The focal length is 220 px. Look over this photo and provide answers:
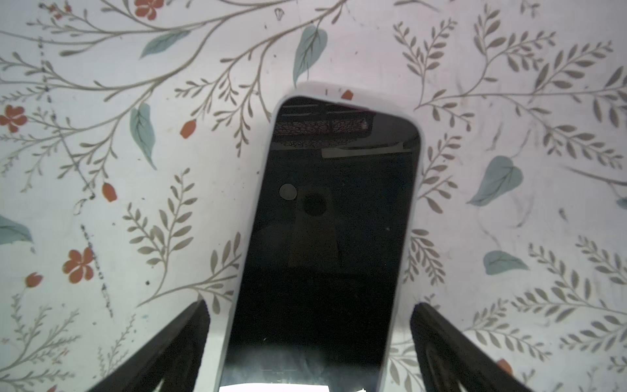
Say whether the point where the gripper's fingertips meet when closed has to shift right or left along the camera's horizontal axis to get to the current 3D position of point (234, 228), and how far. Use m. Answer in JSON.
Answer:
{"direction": "left", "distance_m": 0.039}

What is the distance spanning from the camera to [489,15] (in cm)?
12.1

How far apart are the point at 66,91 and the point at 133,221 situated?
75 millimetres

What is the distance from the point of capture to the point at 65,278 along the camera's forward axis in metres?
0.11

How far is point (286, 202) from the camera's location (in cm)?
10.4

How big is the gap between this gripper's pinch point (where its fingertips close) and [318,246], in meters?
0.03

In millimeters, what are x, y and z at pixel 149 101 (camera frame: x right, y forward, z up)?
(-87, 116, 44)

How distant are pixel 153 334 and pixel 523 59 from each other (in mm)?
237

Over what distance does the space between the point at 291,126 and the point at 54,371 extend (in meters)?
0.16

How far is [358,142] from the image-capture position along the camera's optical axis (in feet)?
0.35

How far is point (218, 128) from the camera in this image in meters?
0.12

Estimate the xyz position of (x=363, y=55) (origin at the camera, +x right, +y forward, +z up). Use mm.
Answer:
(28, 119, 69)

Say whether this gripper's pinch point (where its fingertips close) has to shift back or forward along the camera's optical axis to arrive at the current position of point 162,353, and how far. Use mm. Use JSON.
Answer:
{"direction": "back", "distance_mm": 27}

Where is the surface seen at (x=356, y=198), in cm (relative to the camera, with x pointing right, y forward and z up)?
(2.1, 10.5, -0.3)

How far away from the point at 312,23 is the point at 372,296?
13.6 centimetres

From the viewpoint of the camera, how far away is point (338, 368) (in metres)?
0.10

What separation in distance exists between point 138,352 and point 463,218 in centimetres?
14.3

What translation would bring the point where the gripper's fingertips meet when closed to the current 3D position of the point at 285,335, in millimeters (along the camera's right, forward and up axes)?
(-11, 7, -12)

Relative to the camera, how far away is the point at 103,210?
0.369 feet

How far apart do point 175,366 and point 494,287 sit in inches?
5.73

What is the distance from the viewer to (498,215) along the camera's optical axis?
114 mm

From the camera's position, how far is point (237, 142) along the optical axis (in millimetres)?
115
